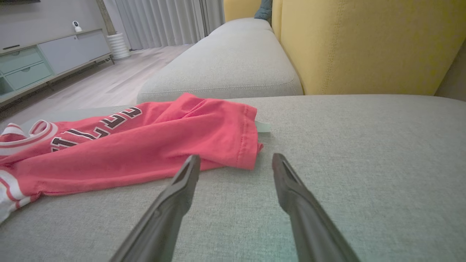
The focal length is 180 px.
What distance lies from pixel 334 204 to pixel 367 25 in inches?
16.01

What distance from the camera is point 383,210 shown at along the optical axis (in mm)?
151

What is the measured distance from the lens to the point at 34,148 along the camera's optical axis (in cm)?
22.1

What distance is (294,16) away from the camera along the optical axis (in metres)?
0.724

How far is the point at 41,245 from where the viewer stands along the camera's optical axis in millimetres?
160

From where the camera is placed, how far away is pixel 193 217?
0.538 ft

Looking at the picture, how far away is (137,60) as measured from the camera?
8.844 feet

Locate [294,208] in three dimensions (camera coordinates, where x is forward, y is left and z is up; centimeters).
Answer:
(7.7, -2.6, -2.7)

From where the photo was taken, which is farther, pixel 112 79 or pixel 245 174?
pixel 112 79

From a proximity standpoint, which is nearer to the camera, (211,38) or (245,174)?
(245,174)

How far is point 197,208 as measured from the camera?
0.557ft

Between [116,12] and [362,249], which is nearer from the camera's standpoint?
[362,249]

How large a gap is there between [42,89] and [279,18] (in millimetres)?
2705

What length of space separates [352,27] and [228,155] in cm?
41.1

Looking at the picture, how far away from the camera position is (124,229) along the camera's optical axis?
16.3 cm

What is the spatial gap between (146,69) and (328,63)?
90.61 inches

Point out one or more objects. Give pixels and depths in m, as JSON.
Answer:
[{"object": "low cabinet", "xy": [54, 54], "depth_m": 1.843}]

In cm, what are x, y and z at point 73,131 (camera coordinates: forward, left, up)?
(23.5, 21.6, 2.0)
